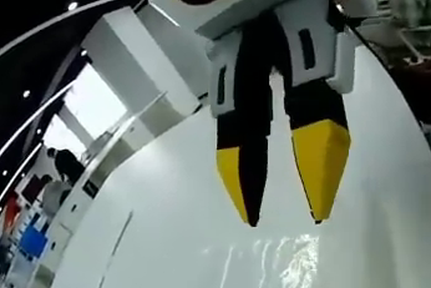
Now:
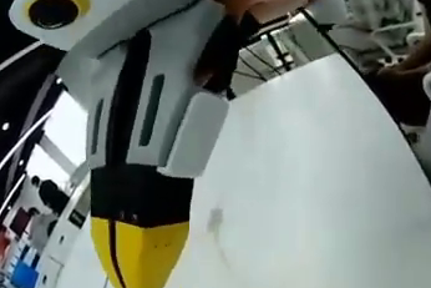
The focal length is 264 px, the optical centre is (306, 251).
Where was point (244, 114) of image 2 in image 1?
hidden
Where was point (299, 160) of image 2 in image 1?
hidden
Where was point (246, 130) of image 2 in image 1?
hidden
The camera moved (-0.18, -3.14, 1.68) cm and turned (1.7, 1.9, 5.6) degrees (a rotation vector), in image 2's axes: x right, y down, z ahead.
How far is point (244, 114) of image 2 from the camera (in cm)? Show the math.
Same point in image 1: hidden, so can't triangulate
Estimated depth: about 52.3 cm
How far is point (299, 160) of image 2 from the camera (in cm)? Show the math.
Same point in image 1: hidden, so can't triangulate
Estimated depth: about 32.9 cm
